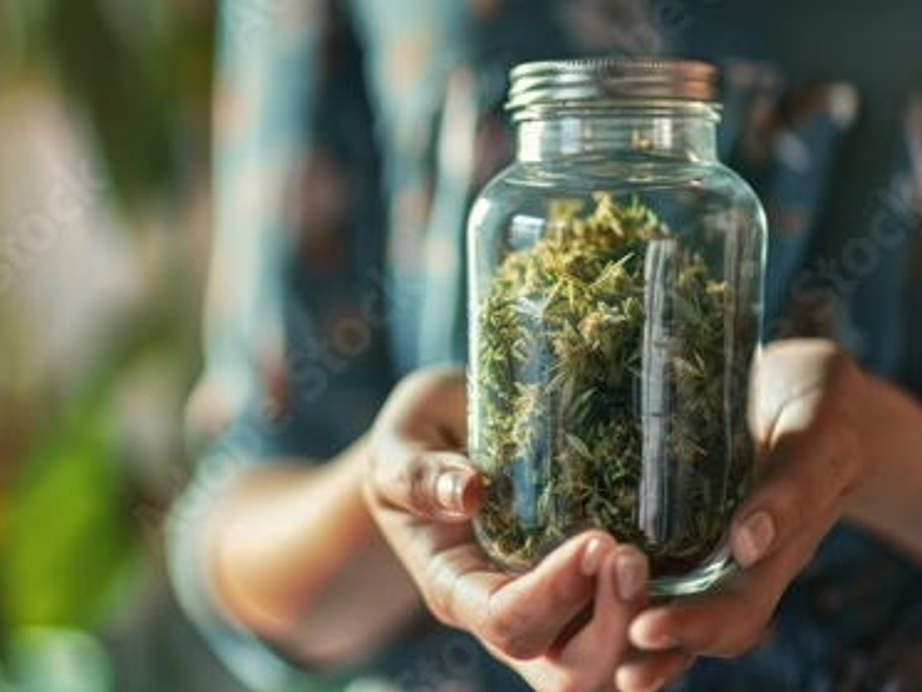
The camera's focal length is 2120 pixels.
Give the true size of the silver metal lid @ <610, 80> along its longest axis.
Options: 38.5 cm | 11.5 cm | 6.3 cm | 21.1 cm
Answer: 6.3 cm
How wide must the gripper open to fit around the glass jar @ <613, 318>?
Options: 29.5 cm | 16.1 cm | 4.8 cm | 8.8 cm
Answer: 8.8 cm
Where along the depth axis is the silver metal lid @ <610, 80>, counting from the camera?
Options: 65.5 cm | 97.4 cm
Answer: 65.5 cm
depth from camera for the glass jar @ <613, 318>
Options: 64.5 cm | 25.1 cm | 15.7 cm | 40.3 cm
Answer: 64.5 cm
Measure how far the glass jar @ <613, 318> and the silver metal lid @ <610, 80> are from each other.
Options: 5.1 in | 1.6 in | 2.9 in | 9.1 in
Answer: 2.9 in
